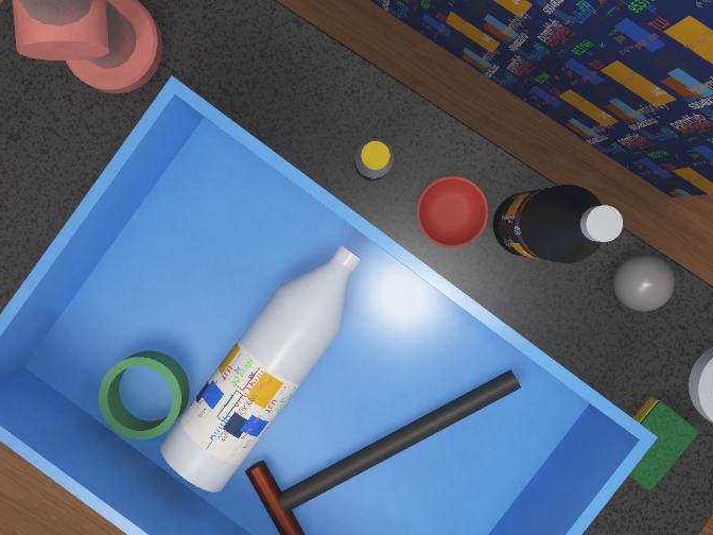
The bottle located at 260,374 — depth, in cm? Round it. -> Approximately 89 centimeters.
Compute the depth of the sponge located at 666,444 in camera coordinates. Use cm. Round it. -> Approximately 96 centimeters.
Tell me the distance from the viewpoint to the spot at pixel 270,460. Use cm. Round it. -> Approximately 98 centimeters.
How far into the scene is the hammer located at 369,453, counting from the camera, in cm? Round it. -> Approximately 96 centimeters.
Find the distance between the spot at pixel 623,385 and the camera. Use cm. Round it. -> Approximately 99 centimeters.
